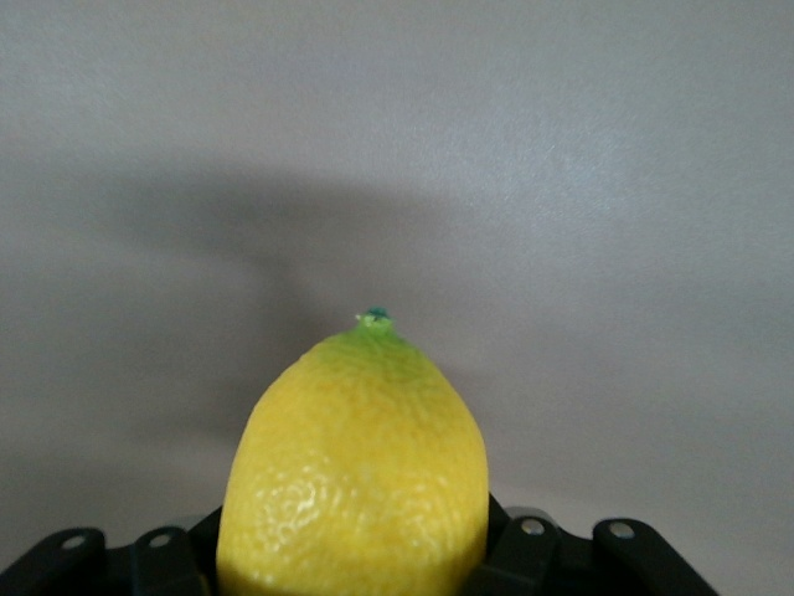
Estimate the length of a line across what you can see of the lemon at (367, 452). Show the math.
Physical size ≈ 5.3 cm
Opposite edges: (237, 452), (484, 452)
Size in the image = 484 - 237 = 247 px
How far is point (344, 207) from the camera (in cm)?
21.4
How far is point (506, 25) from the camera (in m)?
0.196
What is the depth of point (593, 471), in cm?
23.8
